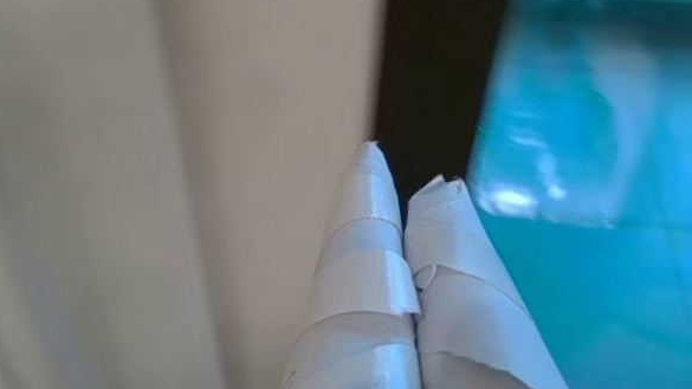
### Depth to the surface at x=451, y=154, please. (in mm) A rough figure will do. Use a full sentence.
The distance between the lens and the surface at x=451, y=154 is 757 millimetres.

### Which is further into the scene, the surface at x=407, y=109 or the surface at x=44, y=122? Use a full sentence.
Of the surface at x=407, y=109 and the surface at x=44, y=122, the more distant from the viewpoint is the surface at x=407, y=109.

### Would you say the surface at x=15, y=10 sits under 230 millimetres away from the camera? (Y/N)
N.

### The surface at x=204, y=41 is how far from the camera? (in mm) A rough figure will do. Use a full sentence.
From the look of it, the surface at x=204, y=41 is 562 millimetres from the camera.

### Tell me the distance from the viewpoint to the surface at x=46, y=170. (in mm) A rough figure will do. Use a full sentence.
Measured from the camera, the surface at x=46, y=170 is 586 millimetres away.

